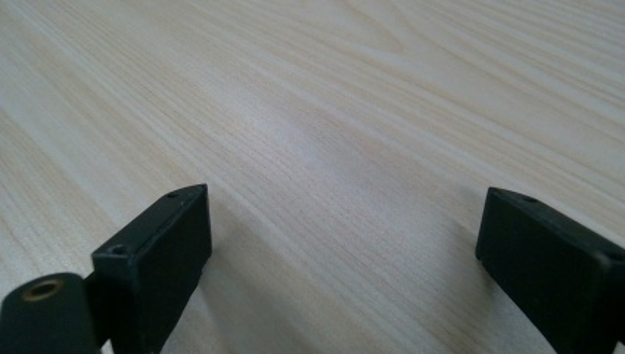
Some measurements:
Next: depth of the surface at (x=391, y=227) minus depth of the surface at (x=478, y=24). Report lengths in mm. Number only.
-47

